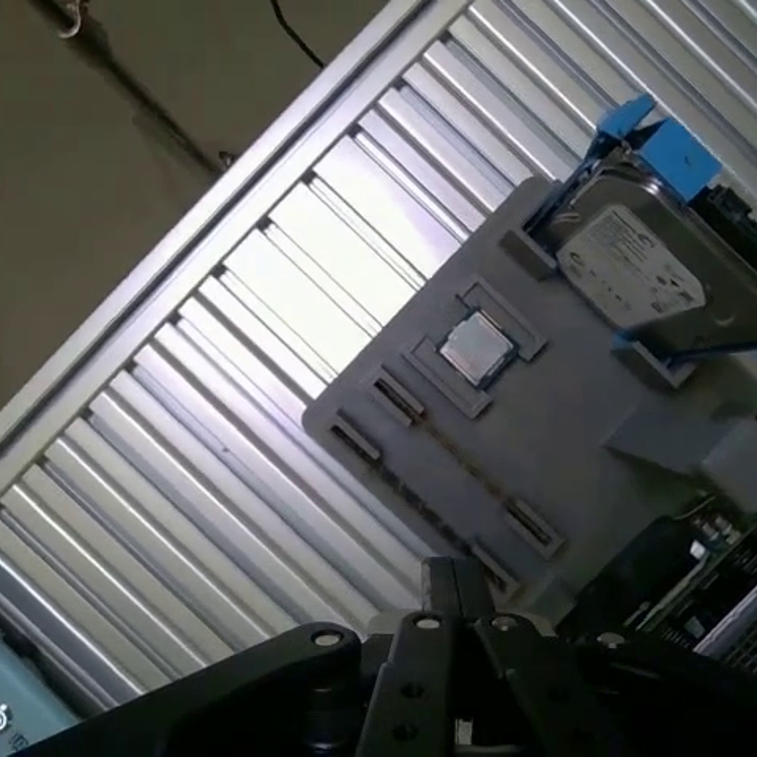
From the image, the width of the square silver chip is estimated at 0.035 m.
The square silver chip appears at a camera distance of 0.359 m.
